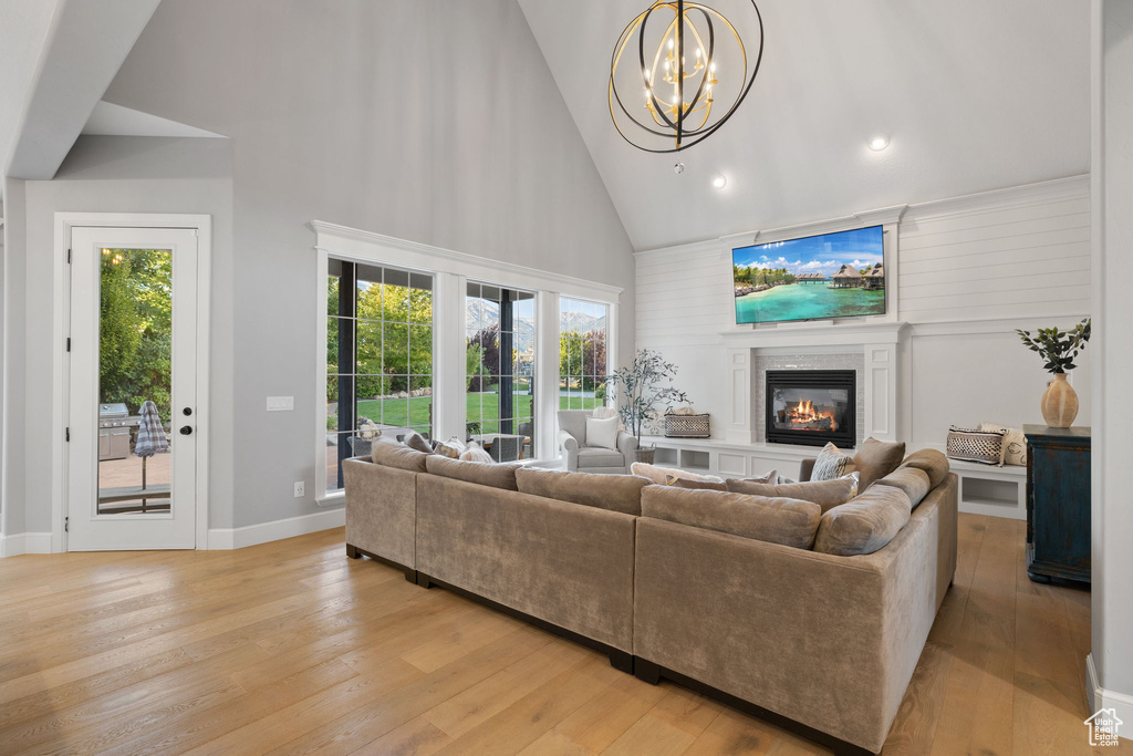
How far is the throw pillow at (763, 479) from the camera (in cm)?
269.9
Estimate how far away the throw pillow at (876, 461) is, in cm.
315.5
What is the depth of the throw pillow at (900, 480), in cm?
257.4
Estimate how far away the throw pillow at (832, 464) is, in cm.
326.8
